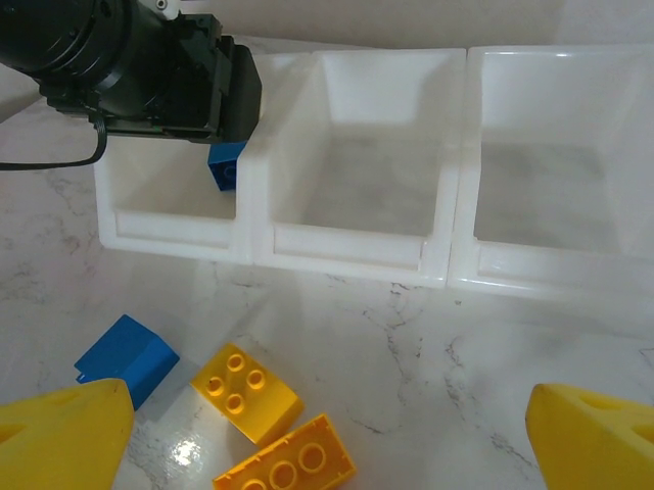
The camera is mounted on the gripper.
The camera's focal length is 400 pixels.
depth of the spot at (343,120)
0.361 meters
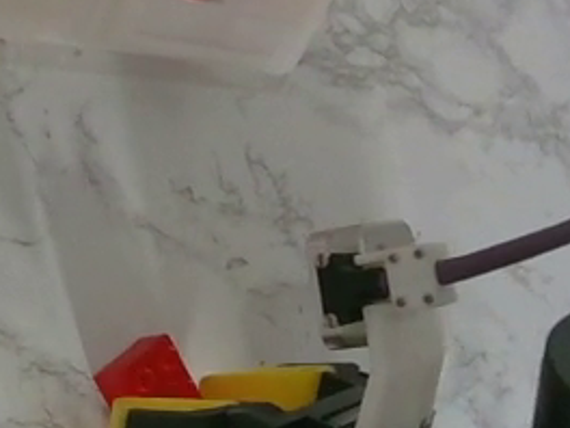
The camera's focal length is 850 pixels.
depth of the spot at (115,327)
0.361 meters
